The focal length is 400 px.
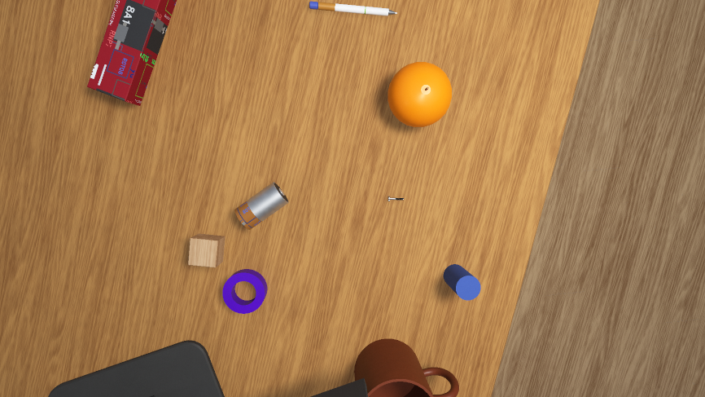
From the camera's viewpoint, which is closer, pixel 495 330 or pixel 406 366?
pixel 406 366

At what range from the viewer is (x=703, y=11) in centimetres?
119.8

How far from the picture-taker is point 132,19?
1.559ft

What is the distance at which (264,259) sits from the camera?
0.54m

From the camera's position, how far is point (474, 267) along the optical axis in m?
0.55

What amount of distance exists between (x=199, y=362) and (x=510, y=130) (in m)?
0.52

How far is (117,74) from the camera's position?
1.573 ft

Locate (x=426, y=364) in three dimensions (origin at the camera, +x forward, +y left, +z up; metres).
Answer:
(0.562, -0.103, -0.231)

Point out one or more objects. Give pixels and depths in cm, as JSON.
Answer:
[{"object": "pen", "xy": [351, 8], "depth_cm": 51.2}, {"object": "block", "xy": [206, 250], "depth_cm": 50.3}, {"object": "mug", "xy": [399, 367], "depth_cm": 47.8}]

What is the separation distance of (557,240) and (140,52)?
3.935ft

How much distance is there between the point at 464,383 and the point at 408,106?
0.39 m

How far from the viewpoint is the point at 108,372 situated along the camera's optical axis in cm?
53.5

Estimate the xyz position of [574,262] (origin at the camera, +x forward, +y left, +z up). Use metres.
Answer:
(1.243, -0.686, -0.196)

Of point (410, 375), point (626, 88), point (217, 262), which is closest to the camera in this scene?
point (410, 375)

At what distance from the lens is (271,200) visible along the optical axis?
1.651 ft

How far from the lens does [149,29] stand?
47.7 centimetres

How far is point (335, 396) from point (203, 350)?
0.21 metres

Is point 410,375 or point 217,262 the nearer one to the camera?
point 410,375
